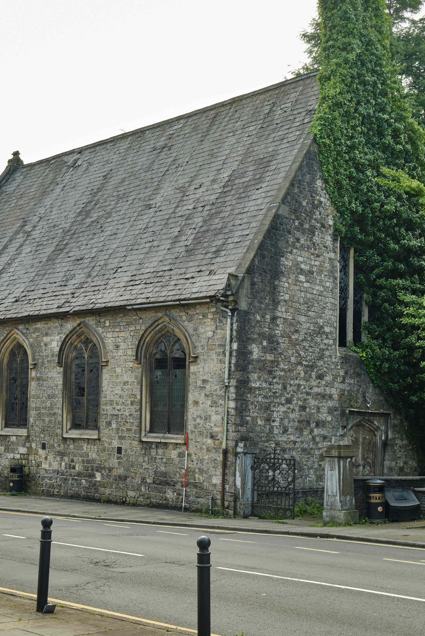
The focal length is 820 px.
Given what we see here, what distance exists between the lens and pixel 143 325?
73.9 ft

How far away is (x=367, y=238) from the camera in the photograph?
24.3 m

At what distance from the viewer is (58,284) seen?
2595 centimetres

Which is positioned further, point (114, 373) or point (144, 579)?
point (114, 373)

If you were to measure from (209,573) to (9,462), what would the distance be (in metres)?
20.7

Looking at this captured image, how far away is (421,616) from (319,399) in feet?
45.6

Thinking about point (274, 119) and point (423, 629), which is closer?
point (423, 629)

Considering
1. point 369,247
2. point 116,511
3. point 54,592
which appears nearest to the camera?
point 54,592

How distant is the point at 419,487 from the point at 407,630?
1333cm

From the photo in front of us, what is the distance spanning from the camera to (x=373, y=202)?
24462 millimetres

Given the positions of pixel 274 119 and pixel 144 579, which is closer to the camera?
pixel 144 579

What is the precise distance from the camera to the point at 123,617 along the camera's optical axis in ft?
27.2

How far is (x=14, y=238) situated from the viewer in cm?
3083

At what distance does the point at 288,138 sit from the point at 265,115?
230cm

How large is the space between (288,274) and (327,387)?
3390 millimetres

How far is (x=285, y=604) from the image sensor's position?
918 centimetres

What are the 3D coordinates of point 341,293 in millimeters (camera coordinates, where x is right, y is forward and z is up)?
(3714, 23913, 693)

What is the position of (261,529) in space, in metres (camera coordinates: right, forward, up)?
(1.04, 17.32, -4.49)

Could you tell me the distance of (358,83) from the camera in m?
24.7

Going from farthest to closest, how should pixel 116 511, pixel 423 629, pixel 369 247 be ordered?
pixel 369 247 → pixel 116 511 → pixel 423 629

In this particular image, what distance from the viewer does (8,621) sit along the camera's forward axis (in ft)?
25.7

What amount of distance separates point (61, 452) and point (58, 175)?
1250 cm

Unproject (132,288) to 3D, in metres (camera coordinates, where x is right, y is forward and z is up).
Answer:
(-2.23, 23.00, 0.81)
